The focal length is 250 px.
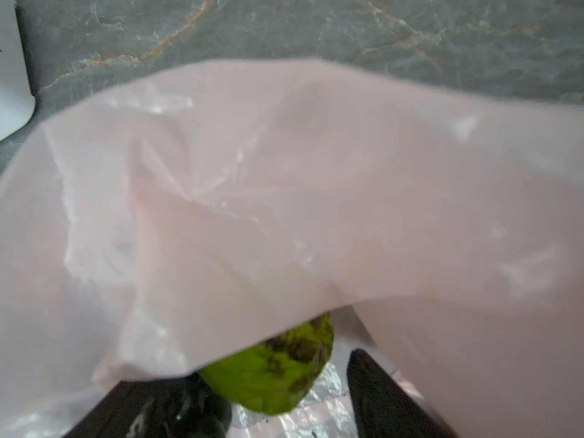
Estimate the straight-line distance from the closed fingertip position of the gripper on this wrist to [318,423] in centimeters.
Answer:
7.3

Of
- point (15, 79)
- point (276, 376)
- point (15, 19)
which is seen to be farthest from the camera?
point (15, 19)

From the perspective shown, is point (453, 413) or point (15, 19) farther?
point (15, 19)

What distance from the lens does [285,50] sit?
0.573 feet

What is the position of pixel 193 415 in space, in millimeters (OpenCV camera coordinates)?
(-42, 78, 99)

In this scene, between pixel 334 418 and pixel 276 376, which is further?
pixel 334 418

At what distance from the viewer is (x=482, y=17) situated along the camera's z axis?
173mm

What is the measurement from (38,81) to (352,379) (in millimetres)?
301

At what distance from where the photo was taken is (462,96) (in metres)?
0.165

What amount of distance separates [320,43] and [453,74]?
8.5cm

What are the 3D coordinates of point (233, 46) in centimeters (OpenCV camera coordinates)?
(-4.5, -11.9, 17.7)

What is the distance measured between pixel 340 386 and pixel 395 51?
195mm

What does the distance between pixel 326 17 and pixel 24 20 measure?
270 millimetres

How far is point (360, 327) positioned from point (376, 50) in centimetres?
16.5

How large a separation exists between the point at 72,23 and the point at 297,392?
30.6cm

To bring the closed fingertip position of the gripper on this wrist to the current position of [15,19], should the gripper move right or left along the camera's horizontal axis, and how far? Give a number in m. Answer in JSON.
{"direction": "left", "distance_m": 0.228}

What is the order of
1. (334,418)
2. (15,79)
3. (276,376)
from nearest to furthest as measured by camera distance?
(276,376)
(334,418)
(15,79)

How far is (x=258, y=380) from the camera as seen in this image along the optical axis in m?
0.086

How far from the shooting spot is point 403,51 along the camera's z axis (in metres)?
0.171

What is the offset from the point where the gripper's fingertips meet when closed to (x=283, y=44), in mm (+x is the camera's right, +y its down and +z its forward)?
(7, -167, 82)

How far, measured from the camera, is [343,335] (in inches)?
5.61

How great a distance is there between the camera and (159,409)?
0.080 m

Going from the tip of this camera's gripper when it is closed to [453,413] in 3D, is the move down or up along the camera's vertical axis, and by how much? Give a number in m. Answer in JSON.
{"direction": "down", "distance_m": 0.041}

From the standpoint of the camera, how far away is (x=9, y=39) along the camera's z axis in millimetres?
169

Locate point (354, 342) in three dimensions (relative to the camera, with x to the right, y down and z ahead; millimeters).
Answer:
(33, 64, 142)

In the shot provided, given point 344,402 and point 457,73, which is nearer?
point 344,402

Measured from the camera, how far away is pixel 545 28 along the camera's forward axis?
0.170 metres
